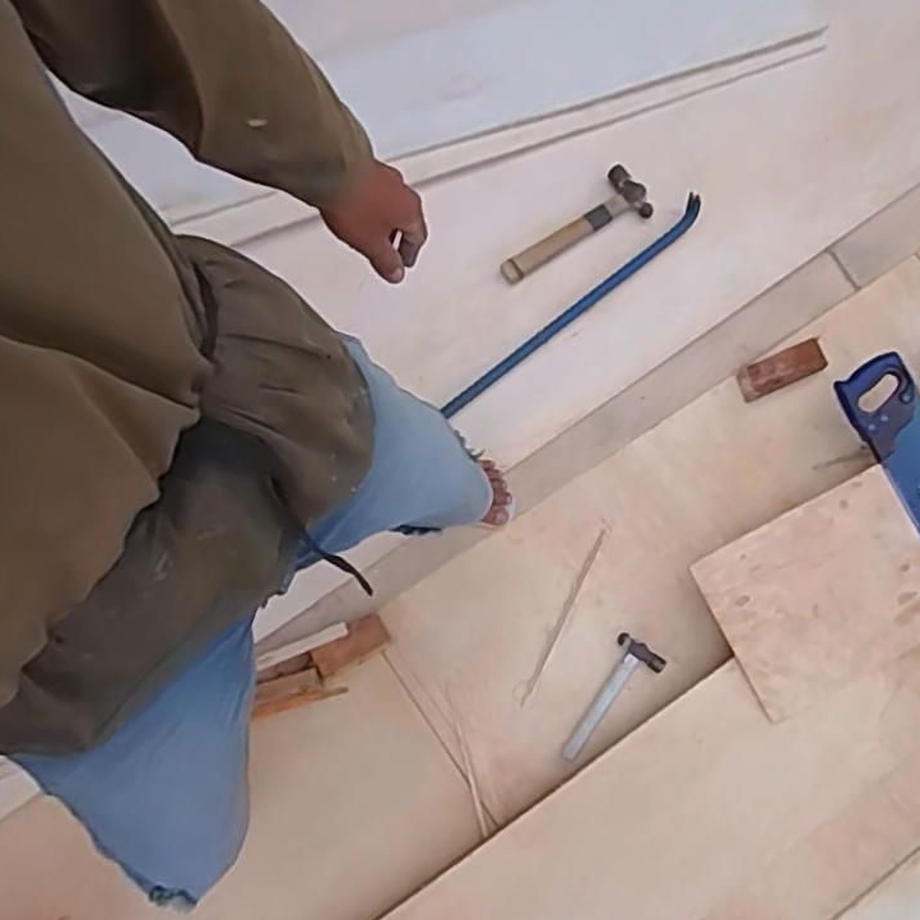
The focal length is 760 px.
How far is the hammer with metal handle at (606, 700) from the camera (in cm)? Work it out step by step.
Endpoints: (632, 636), (569, 762)
True span ≈ 24.1 cm
Span in pixels = sqrt((632 - 569)^2 + (762 - 636)^2) = 141 px
Distance = focal length * true span / span in pixels = 760 * 24.1 / 141 = 129.9 cm
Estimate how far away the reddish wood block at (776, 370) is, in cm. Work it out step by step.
Endpoints: (739, 388), (823, 351)
True span ≈ 16.8 cm
Span in pixels = sqrt((823 - 739)^2 + (388 - 351)^2) = 92 px
Distance = focal length * true span / span in pixels = 760 * 16.8 / 92 = 138.8 cm
